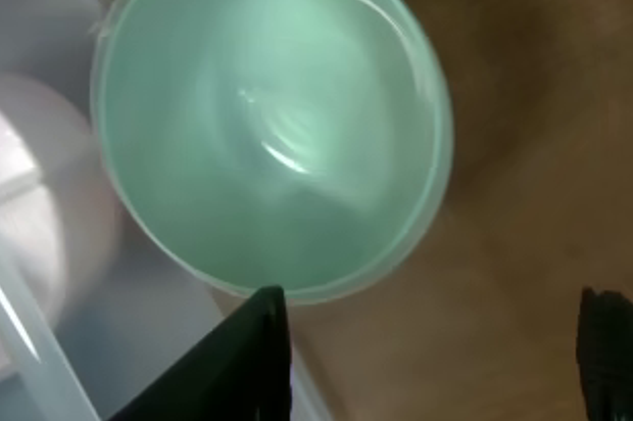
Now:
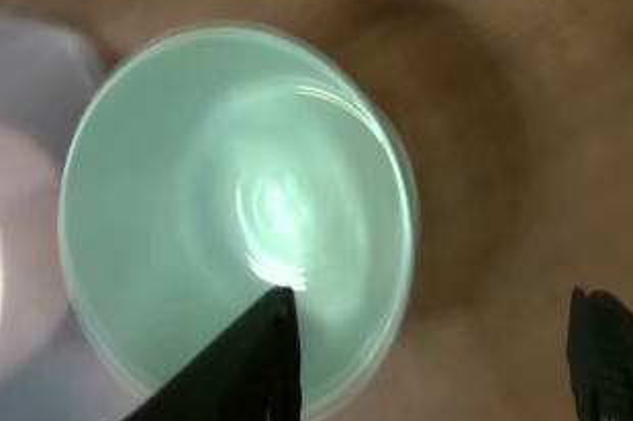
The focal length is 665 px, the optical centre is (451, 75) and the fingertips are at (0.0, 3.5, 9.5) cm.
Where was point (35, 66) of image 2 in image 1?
[51, 20]
